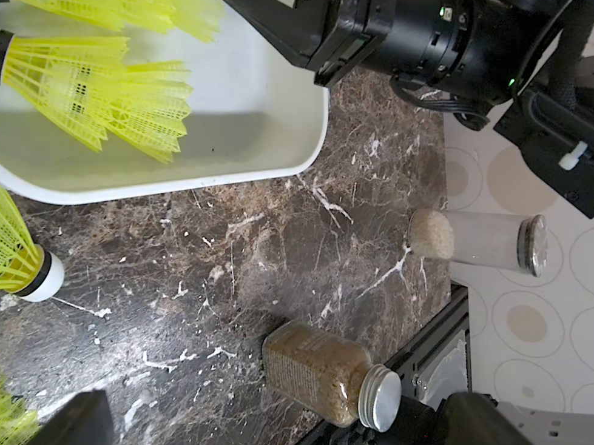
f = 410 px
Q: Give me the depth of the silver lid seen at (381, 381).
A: 0.306 meters.
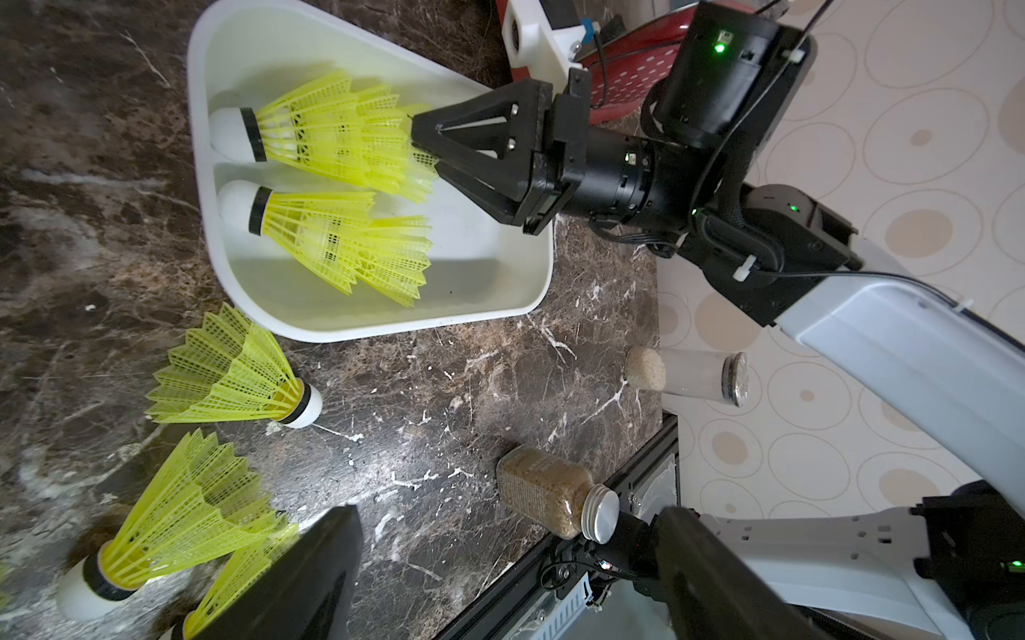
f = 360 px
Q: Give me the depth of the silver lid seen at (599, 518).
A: 0.302 meters.
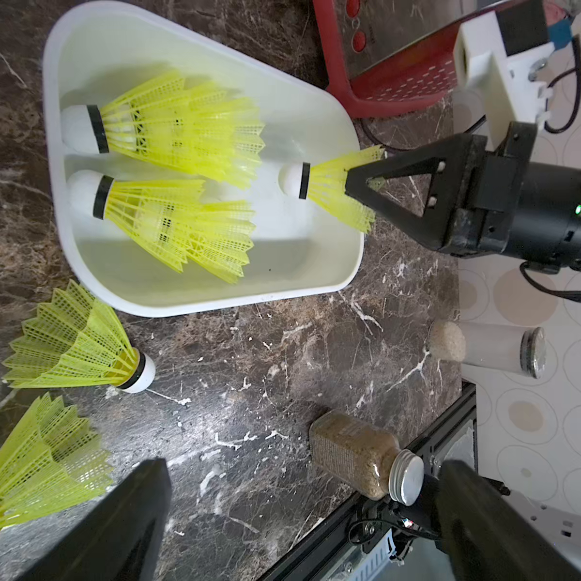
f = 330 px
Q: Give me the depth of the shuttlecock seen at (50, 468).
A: 0.167 meters.
